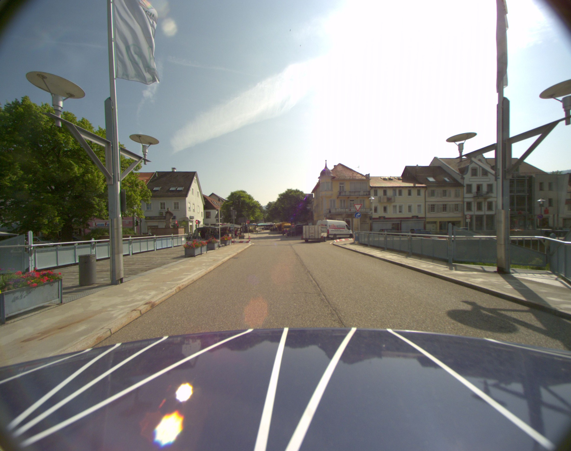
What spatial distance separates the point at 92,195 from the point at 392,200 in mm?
42574

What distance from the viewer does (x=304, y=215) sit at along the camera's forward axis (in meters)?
42.4

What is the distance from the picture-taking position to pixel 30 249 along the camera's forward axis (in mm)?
6698

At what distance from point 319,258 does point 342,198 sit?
28.8m

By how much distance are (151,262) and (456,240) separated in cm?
1285

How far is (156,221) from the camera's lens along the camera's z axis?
3453 cm

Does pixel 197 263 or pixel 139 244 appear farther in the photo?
pixel 139 244

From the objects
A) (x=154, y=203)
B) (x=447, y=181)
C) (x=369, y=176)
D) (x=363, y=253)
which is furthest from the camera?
(x=447, y=181)

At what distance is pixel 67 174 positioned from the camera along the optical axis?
641 inches

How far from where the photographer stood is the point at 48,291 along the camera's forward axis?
3.79 m

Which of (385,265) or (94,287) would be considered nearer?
(94,287)

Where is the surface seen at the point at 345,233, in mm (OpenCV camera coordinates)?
(8285, 893, 28441)

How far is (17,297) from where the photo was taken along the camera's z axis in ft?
11.0

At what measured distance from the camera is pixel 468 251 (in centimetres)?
696

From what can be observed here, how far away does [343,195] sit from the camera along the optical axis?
36.2m

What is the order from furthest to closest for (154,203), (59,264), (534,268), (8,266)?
(154,203) → (59,264) → (8,266) → (534,268)

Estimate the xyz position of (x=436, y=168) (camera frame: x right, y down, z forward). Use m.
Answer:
(32.46, -12.80, 43.28)

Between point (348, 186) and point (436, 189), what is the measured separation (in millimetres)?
17311

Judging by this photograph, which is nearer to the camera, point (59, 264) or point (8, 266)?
point (8, 266)

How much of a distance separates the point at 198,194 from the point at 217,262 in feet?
123

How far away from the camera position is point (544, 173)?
4175cm

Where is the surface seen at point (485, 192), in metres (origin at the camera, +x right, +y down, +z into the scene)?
(38.83, -6.94, 39.20)

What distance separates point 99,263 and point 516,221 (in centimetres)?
6867
